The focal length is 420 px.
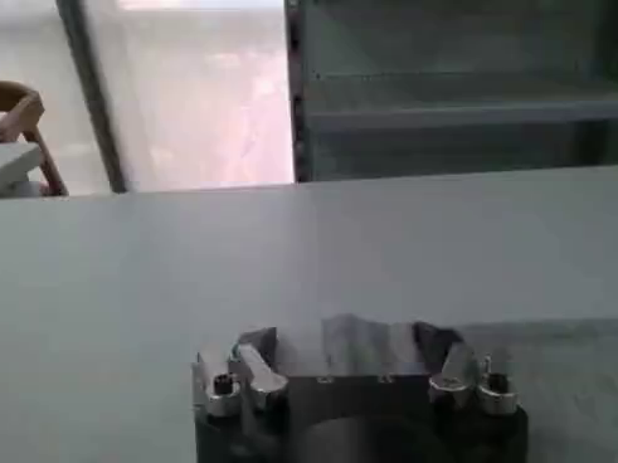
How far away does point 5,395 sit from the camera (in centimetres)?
20.4

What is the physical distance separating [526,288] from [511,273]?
0.057ft

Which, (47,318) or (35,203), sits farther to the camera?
(35,203)

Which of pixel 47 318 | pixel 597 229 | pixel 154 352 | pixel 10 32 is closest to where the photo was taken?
pixel 154 352

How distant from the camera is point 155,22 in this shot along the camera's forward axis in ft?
4.45

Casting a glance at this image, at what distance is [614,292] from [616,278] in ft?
0.05

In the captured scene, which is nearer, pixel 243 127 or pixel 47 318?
pixel 47 318

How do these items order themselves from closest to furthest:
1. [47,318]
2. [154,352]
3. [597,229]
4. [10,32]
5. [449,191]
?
1. [154,352]
2. [47,318]
3. [597,229]
4. [449,191]
5. [10,32]

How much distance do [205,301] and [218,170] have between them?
137.7cm

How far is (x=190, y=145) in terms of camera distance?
1541 millimetres

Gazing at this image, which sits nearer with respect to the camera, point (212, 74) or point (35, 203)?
point (35, 203)

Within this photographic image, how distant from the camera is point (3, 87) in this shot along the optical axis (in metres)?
1.31

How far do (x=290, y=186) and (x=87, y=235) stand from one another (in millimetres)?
183

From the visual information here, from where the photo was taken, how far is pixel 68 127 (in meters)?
1.54

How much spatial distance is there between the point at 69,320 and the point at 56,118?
1.55 metres

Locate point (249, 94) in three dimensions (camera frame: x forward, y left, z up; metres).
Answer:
(1.447, 0.203, 0.471)

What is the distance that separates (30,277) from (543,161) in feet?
4.76

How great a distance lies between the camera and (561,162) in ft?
4.42

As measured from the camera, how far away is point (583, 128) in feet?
4.24

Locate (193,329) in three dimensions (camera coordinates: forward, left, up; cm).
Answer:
(23.9, 6.6, -5.6)

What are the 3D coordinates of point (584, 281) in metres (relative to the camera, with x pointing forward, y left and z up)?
(0.261, -0.179, -0.032)

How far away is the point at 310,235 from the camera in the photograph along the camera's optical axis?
32.7 centimetres

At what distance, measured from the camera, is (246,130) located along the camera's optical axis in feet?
4.94
